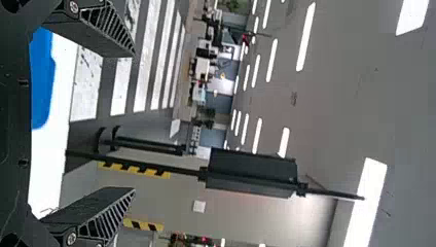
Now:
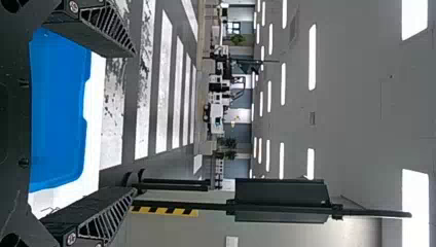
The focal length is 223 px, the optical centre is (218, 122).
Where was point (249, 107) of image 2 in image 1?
[233, 79]
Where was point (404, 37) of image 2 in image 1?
[398, 33]
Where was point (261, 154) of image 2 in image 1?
[238, 127]
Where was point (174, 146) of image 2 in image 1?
[153, 107]
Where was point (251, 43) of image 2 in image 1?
[246, 12]
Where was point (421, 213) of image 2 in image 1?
[371, 198]
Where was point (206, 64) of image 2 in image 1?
[196, 26]
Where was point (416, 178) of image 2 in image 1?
[376, 167]
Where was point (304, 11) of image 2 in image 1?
out of view
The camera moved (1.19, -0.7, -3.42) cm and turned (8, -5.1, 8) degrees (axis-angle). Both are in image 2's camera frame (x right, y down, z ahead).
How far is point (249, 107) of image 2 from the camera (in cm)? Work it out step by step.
Match in image 1: (233, 79)
Lens distortion: small
Without the rotation = (233, 79) rotated by (-8, 5.1, -8) degrees = (249, 107)
Shift in x = 249 - 249 = 0 px, too small to triangulate
Depth ≈ 1317.5 cm
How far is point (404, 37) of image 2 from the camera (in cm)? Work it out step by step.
Match in image 1: (398, 33)
Lens distortion: small
Without the rotation = (398, 33) rotated by (-8, 5.1, -8) degrees = (409, 37)
Shift in x = 409 - 404 = 5 px, too small to triangulate
Depth ≈ 205.1 cm
